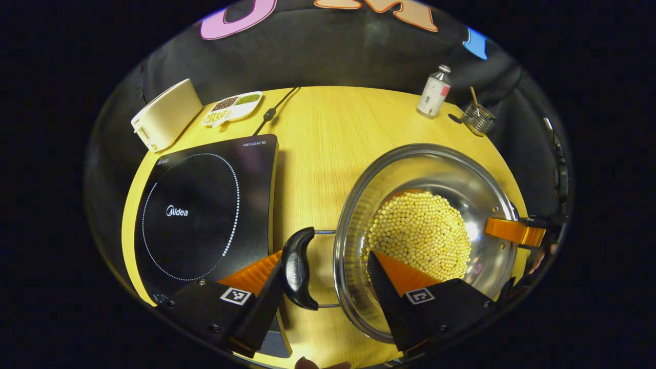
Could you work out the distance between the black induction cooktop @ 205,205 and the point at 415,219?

My estimate is 258 mm.

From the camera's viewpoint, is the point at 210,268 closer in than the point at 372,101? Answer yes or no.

Yes

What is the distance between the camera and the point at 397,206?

Roughly 193 mm.

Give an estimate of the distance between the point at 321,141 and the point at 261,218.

It comes to 181 mm.

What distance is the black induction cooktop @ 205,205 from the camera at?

Close to 148 mm.

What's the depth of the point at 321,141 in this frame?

268 mm or so.

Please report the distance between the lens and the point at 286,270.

Looks like 107 mm.

